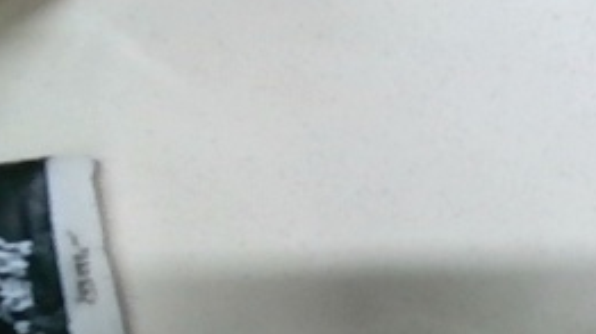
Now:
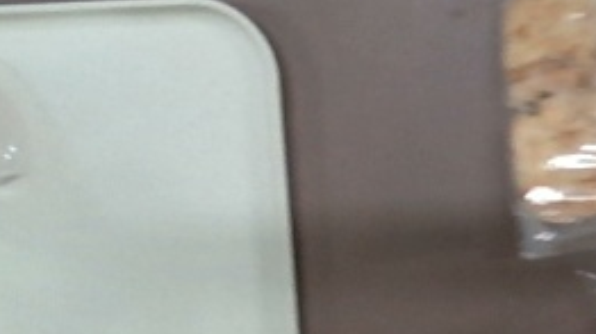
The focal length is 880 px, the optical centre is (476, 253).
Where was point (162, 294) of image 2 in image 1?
[472, 166]
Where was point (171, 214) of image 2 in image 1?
[501, 10]
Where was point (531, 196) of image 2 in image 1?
out of view
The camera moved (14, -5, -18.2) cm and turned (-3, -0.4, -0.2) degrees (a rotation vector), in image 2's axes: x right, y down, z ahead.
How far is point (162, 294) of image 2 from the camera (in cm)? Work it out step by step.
In image 1: (472, 166)
Lens distortion: small
With the camera's turn undone = (472, 166) rotated by (3, 0.4, 0.2) degrees = (479, 119)
Parallax in x = 479 - 162 = 317 px
Pixels from centre = 479 - 476 = 3 px
Depth = (focal length · move right - pixels from centre · move ahead) / parallax = (880 · 14 - 3 · (-18.2)) / 317 = (12320 - (-54.6)) / 317 = 12374.6 / 317 = 39.0 cm
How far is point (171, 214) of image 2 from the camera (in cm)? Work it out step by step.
In image 1: (501, 10)
Lens distortion: small
With the camera's turn undone = (501, 10) rotated by (3, 0.4, 0.2) degrees = (509, -40)
Parallax in x = 509 - 171 = 338 px
Pixels from centre = 509 - 476 = 33 px
Depth = (focal length · move right - pixels from centre · move ahead) / parallax = (880 · 14 - 33 · (-18.2)) / 338 = (12320 - (-600.6)) / 338 = 12920.6 / 338 = 38.2 cm
